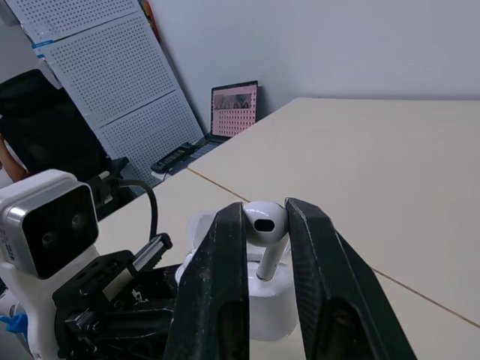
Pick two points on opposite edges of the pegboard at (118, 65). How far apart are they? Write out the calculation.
Real span ≈ 44.5 cm
Edge pixels: (72, 98), (156, 39)
Span in the image = √((156 - 72)² + (98 - 39)²) = 103 px
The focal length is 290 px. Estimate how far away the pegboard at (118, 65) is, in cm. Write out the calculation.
Depth = focal length · real span / span in the image = 290 · 44.5 / 103 = 125.3 cm
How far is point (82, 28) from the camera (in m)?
1.158
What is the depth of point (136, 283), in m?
0.169
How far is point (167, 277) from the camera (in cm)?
16.5
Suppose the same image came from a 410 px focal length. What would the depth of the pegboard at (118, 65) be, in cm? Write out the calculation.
Depth = focal length · real span / span in the image = 410 · 44.5 / 103 = 177.1 cm
